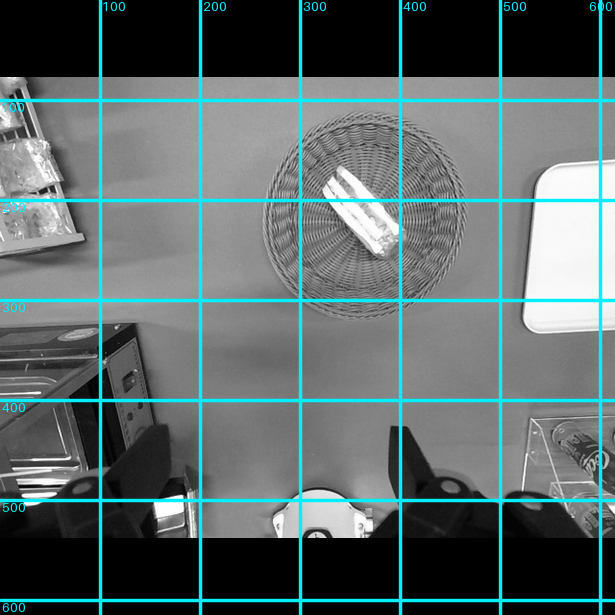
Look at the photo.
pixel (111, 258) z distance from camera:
62 cm
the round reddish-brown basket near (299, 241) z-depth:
59 cm
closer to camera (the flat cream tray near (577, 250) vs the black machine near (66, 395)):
the black machine
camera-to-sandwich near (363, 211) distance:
49 cm
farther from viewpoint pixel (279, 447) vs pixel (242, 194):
pixel (279, 447)
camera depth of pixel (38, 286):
64 cm
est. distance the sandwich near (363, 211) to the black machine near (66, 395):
44 cm
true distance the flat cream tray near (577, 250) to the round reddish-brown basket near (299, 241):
44 cm
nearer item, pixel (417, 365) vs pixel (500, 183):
pixel (500, 183)
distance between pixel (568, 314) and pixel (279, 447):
56 cm
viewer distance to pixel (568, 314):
61 cm
